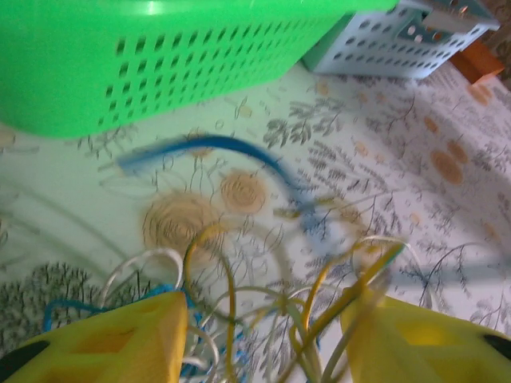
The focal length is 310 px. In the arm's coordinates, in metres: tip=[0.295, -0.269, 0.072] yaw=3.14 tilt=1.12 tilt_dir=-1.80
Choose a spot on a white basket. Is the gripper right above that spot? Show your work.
White basket: pixel (377, 45)
Where the gripper would land: (212, 336)
Error right in the picture ≈ 0.112 m
Error up in the picture ≈ 0.226 m
Picture right, in the arm's axes = (cos(yaw), sin(yaw)) = (cos(3.14), sin(3.14)) = (-1.000, 0.002)
Picture up, in the arm's axes = (-sin(yaw), cos(yaw)) = (-0.002, -1.000)
Move = error right · picture right + error up · picture up = 0.112 · (-1.000, 0.002) + 0.226 · (-0.002, -1.000) = (-0.112, -0.226) m
Goal = tip + move = (0.295, -0.269) + (-0.112, -0.226) = (0.183, -0.495) m
Distance to move = √((-0.112)² + (-0.226)²) = 0.252 m
Lined up (within 0.02 m)? 0.252 ≥ 0.02, so no
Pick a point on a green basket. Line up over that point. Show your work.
Green basket: pixel (89, 65)
Where the gripper would land: (212, 336)
Error right in the picture ≈ -0.066 m
Error up in the picture ≈ 0.064 m
Picture right, in the arm's axes = (cos(yaw), sin(yaw)) = (cos(3.14), sin(3.14)) = (-1.000, 0.002)
Picture up, in the arm's axes = (-sin(yaw), cos(yaw)) = (-0.002, -1.000)
Move = error right · picture right + error up · picture up = -0.066 · (-1.000, 0.002) + 0.064 · (-0.002, -1.000) = (0.066, -0.064) m
Goal = tip + move = (0.295, -0.269) + (0.066, -0.064) = (0.361, -0.333) m
Distance to move = √(0.066² + (-0.064)²) = 0.092 m
Lined up to begin with (within 0.02 m)? 0.092 ≥ 0.02, so no
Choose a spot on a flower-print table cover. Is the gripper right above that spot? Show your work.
Flower-print table cover: pixel (412, 155)
Where the gripper would land: (212, 336)
Error right in the picture ≈ 0.170 m
Error up in the picture ≈ 0.159 m
Picture right, in the arm's axes = (cos(yaw), sin(yaw)) = (cos(3.14), sin(3.14)) = (-1.000, 0.002)
Picture up, in the arm's axes = (-sin(yaw), cos(yaw)) = (-0.002, -1.000)
Move = error right · picture right + error up · picture up = 0.170 · (-1.000, 0.002) + 0.159 · (-0.002, -1.000) = (-0.170, -0.159) m
Goal = tip + move = (0.295, -0.269) + (-0.170, -0.159) = (0.125, -0.428) m
Distance to move = √((-0.170)² + (-0.159)²) = 0.233 m
Lined up (within 0.02 m)? 0.233 ≥ 0.02, so no
